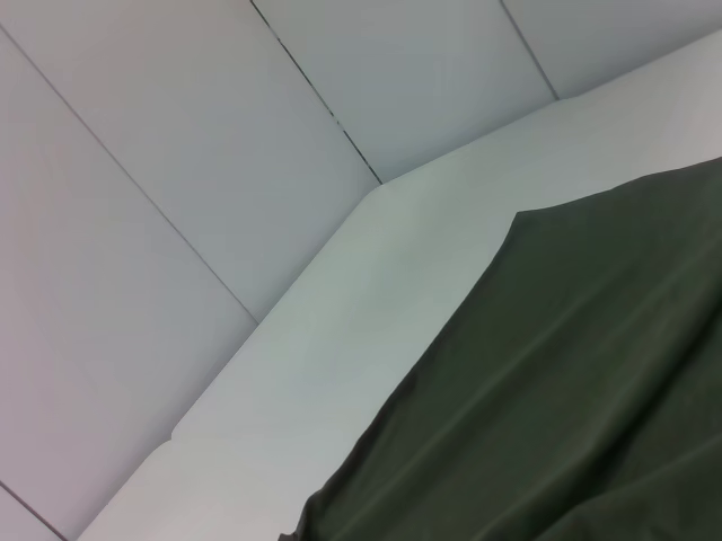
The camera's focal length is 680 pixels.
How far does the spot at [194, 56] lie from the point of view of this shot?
104.0 cm.
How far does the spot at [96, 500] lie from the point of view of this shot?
86.8 cm.
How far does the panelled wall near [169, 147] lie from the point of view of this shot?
100.2 cm.
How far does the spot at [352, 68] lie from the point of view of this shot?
110.6 cm.
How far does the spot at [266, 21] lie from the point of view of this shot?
111.9 cm.
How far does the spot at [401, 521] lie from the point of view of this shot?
45.1 cm.
